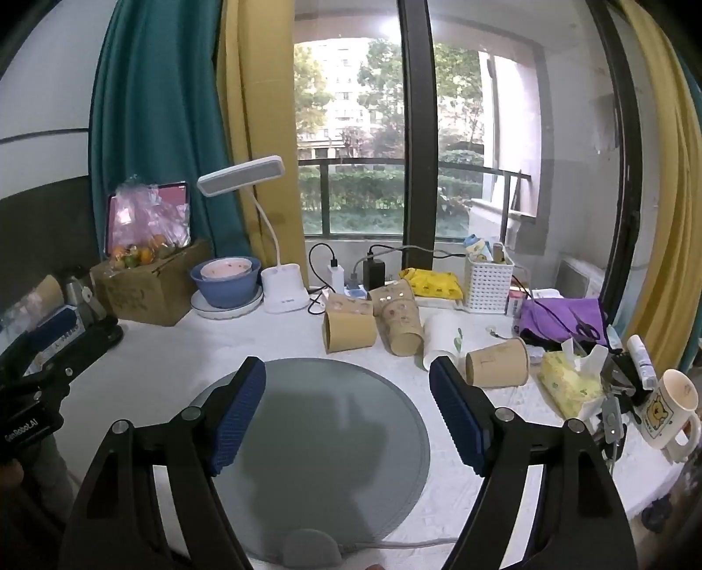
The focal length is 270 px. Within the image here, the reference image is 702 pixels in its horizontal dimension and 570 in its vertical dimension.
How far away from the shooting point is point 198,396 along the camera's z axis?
1.054ft

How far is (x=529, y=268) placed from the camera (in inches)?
74.03

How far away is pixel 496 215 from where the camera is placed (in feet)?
6.611

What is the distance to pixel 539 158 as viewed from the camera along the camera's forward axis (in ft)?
4.928

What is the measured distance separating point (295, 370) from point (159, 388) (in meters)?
0.223

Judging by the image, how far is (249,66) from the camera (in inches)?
14.63

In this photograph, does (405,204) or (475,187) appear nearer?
(405,204)

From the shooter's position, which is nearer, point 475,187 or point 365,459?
point 365,459

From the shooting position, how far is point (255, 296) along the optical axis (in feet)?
1.909

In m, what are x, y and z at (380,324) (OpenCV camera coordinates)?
(0.060, 0.072, 0.509)

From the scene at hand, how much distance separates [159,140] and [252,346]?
56.5cm

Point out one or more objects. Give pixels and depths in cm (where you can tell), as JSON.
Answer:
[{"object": "tissue pack", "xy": [568, 386], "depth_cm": 24.8}, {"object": "white paper cup", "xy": [441, 337], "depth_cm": 36.6}, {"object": "round grey mat", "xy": [324, 421], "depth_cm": 29.9}, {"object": "white table", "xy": [175, 350], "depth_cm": 40.9}, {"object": "white desk lamp", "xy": [283, 289], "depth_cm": 58.2}, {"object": "bear mug", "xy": [669, 407]}]

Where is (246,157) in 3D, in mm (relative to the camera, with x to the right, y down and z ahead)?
(-210, -267, 485)

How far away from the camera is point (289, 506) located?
19.2 centimetres

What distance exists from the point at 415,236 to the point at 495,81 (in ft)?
6.687

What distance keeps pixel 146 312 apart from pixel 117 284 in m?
0.099

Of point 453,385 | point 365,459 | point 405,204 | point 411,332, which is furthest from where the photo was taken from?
point 405,204

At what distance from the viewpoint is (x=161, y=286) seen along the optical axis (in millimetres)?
440
